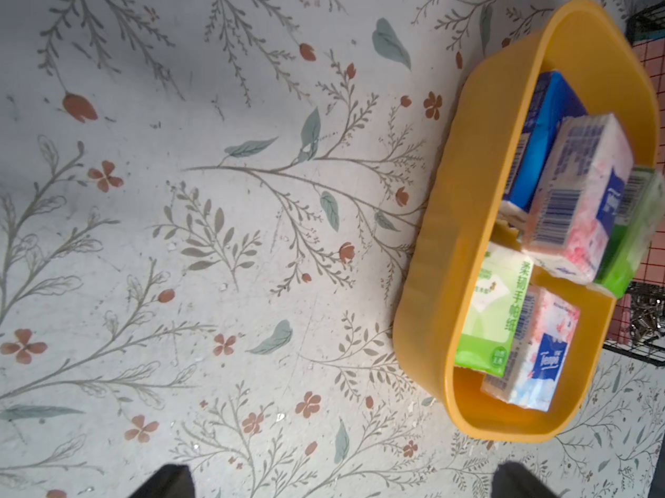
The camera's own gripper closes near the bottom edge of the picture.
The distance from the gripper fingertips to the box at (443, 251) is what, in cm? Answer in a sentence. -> The distance from the fingertips to the box at (443, 251) is 14.2 centimeters.
